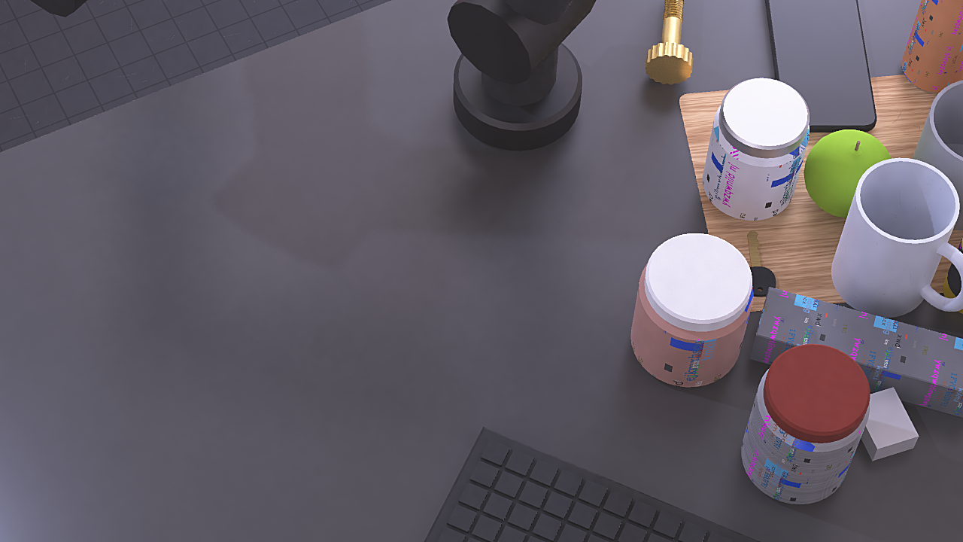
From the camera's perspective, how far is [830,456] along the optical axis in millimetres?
1321

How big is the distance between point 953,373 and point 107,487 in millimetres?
617

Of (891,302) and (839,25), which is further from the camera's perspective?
(839,25)

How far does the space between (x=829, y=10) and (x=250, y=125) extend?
493 millimetres

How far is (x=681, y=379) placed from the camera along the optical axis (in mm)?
1422

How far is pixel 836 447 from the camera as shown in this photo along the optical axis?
1.313m

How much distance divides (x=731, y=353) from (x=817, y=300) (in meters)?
0.082

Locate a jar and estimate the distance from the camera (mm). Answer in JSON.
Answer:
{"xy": [806, 424], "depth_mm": 1301}

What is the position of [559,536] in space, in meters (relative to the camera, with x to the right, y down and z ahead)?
(0.055, 0.186, 1.356)

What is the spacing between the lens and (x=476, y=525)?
1356mm

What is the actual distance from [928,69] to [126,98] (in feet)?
4.707

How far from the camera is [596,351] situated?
1.453 meters

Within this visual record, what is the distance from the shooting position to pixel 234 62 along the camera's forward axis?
1.592 m

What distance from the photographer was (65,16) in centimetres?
131.9

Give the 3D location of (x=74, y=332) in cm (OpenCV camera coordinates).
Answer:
(-30.6, 4.6, 145.3)

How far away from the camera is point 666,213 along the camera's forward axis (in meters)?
1.521

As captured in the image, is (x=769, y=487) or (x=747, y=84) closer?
(x=769, y=487)

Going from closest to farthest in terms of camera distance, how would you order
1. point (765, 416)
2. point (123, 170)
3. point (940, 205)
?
1. point (765, 416)
2. point (940, 205)
3. point (123, 170)
